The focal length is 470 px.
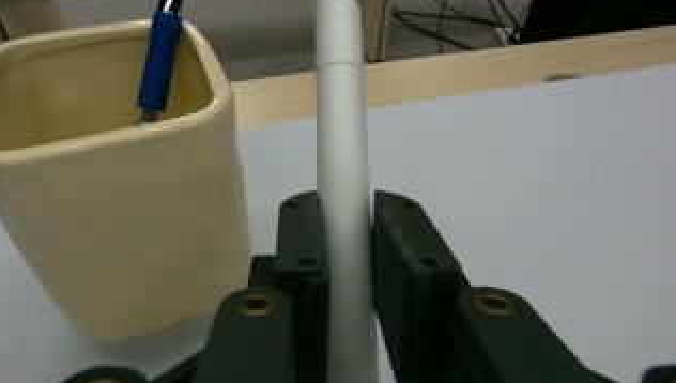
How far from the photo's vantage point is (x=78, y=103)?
195 millimetres

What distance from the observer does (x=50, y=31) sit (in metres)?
1.674

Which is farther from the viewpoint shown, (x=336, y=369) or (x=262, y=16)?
(x=262, y=16)

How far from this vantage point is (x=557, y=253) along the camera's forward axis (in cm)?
26.0

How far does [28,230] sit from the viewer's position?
141 millimetres

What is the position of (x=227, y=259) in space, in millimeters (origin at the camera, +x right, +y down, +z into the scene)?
(-46, 28, 190)

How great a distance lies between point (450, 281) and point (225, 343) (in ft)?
0.120

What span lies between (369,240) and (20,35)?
66.02 inches

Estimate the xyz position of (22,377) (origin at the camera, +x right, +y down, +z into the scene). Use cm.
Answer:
(-13.5, 8.0, 18.8)

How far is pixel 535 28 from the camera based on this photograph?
4.695 feet

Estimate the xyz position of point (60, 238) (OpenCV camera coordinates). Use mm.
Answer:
(-91, 15, 146)

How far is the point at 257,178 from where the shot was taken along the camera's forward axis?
28.8 cm

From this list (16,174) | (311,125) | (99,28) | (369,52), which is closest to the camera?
(16,174)

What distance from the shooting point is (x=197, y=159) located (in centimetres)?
14.8

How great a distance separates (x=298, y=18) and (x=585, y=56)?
1729 millimetres

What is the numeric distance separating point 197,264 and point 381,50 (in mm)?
1661

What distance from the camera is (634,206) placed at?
29.2cm

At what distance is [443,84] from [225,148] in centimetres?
30.9

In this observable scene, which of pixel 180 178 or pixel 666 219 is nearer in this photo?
pixel 180 178

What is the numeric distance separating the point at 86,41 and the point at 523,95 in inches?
12.32

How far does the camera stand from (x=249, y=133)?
1.053 ft

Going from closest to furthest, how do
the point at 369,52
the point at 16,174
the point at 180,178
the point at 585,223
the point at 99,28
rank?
1. the point at 16,174
2. the point at 180,178
3. the point at 99,28
4. the point at 585,223
5. the point at 369,52

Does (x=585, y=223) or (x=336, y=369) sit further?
(x=585, y=223)
